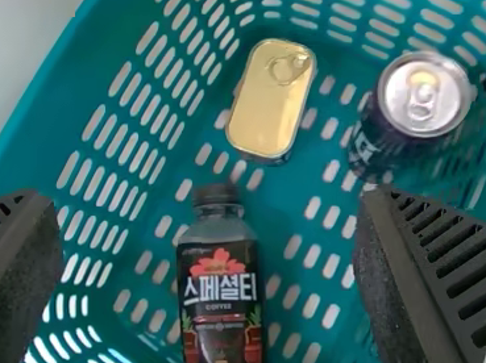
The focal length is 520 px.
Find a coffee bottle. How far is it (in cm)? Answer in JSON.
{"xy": [220, 303], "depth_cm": 36.8}
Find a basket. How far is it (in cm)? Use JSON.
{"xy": [106, 21], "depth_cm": 29.7}
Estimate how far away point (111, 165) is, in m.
0.369
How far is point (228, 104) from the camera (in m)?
0.476
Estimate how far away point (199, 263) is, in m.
0.376
